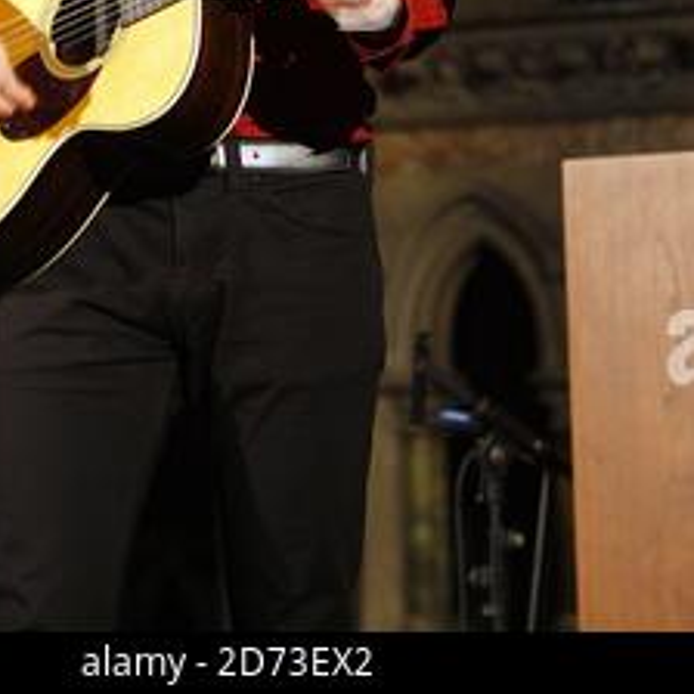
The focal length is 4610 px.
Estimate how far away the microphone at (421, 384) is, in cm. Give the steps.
Opposite edges: (424, 331), (417, 426)
Actual span across the view ≈ 24.3 cm
Apparent span = √((424 - 417)² + (426 - 331)²) = 95 px
Distance = focal length × actual span / apparent span = 4610 × 24.3 / 95 = 1179.2 cm
